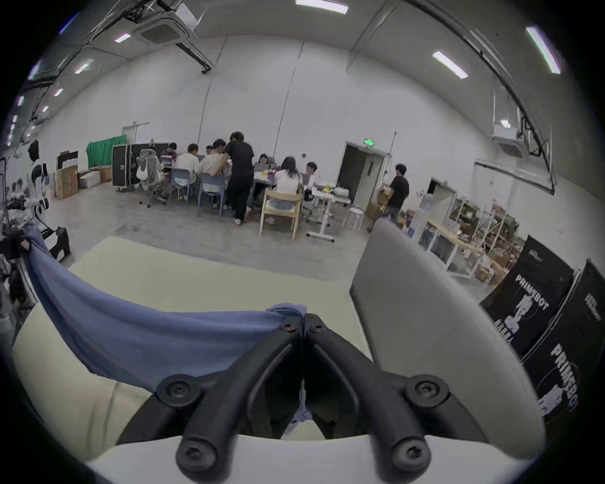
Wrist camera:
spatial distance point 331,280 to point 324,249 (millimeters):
759
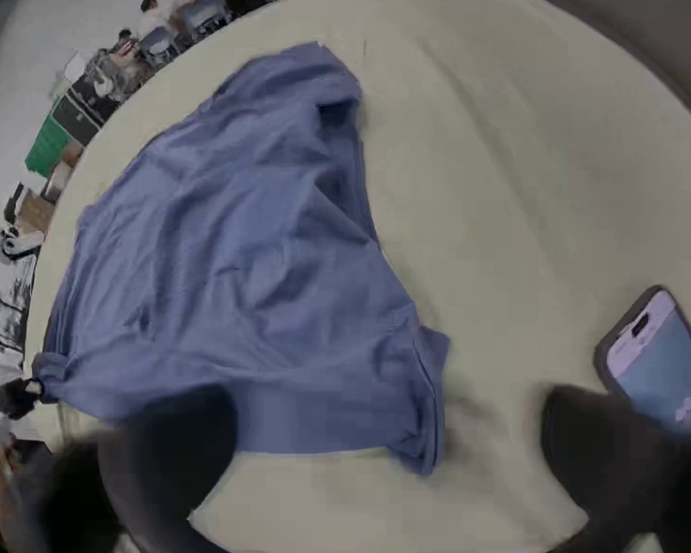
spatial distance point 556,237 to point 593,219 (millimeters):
34
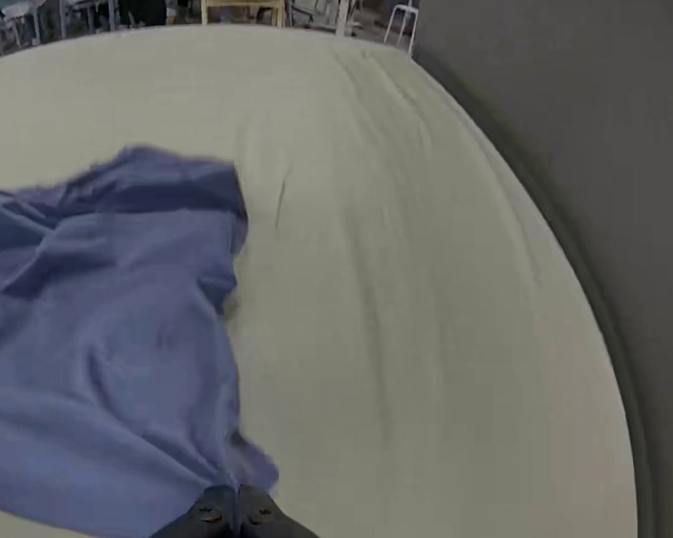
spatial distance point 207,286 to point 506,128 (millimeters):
601
